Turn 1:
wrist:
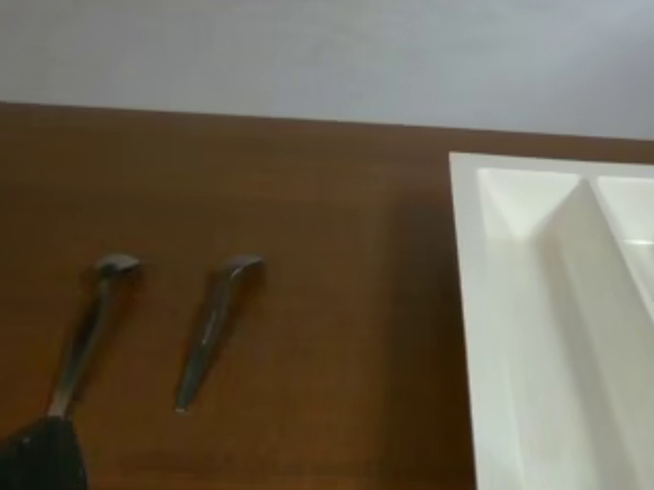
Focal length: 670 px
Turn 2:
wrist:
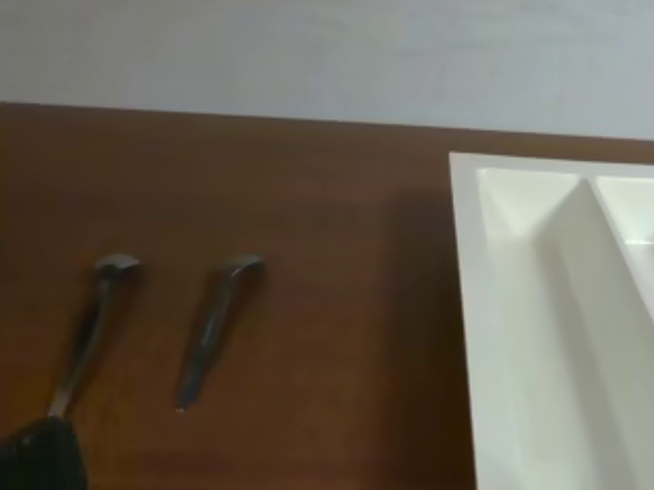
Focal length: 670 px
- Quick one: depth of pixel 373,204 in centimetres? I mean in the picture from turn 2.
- 49.4cm.
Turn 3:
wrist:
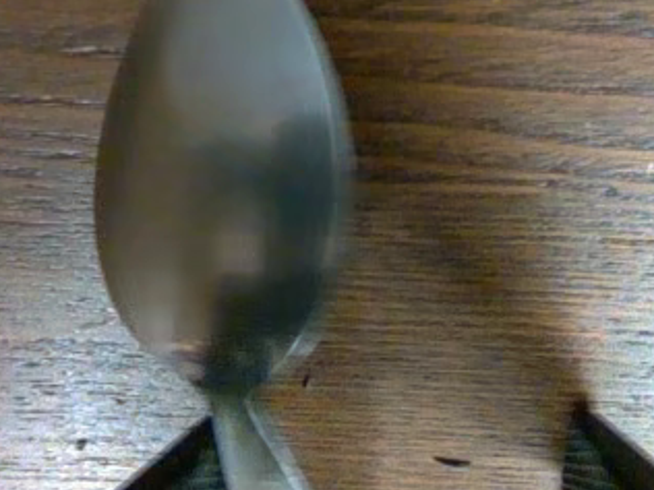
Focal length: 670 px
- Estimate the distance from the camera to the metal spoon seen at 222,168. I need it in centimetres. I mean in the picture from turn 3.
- 7.2cm.
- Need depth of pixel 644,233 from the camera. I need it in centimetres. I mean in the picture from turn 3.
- 7.7cm.
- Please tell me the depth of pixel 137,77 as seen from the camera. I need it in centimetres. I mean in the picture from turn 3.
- 7.2cm.
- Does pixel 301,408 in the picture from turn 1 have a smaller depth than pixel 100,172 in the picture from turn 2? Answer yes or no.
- Yes.
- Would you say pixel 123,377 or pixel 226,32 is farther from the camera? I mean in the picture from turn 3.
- Pixel 123,377.
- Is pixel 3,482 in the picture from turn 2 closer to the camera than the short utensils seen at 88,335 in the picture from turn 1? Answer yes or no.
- Yes.
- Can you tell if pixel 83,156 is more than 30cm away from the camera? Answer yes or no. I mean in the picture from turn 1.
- Yes.
